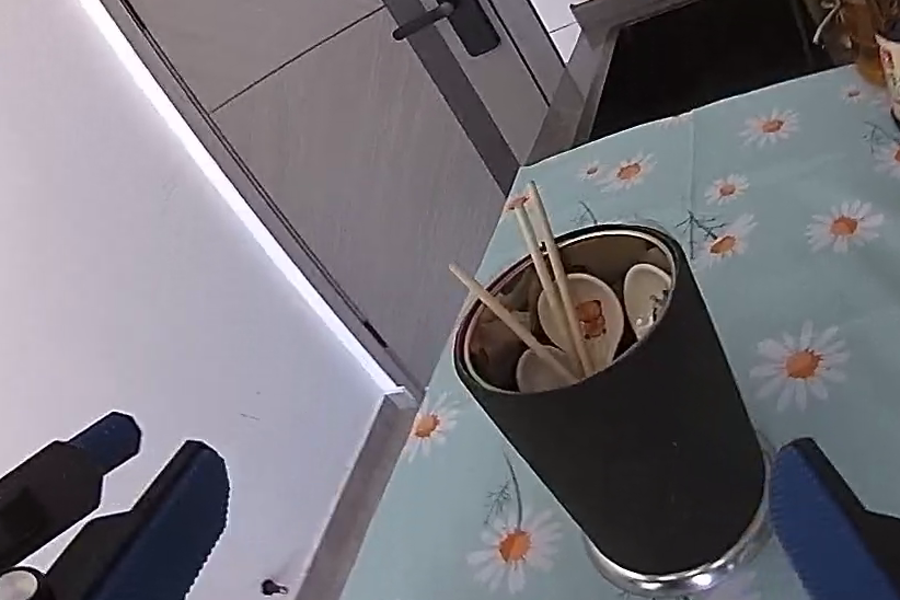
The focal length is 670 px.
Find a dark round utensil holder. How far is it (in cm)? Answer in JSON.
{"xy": [650, 453], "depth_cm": 25.9}
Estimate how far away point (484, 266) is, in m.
0.674
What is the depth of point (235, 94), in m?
1.487
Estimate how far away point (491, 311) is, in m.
0.314
